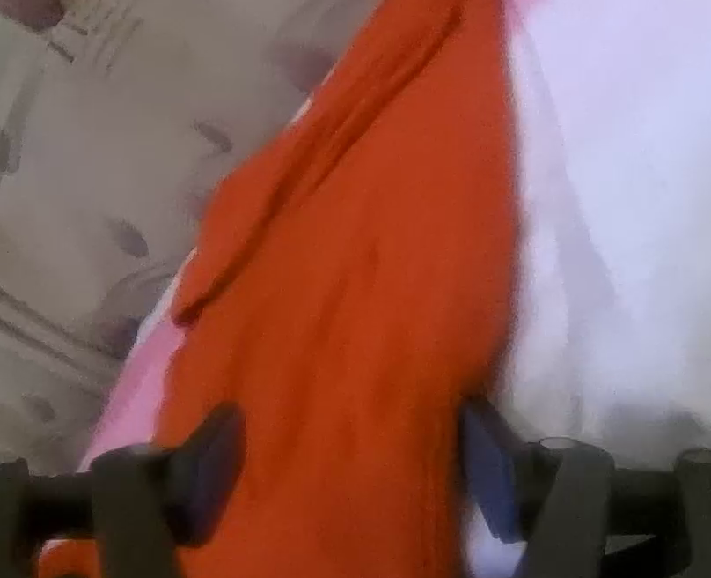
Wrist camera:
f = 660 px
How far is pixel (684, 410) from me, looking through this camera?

I'd say 11.0 cm.

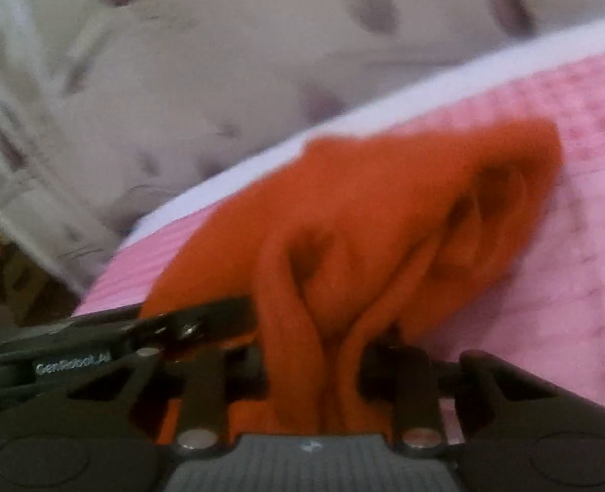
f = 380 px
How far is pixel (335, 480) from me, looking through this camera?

I'd say 5.0 cm.

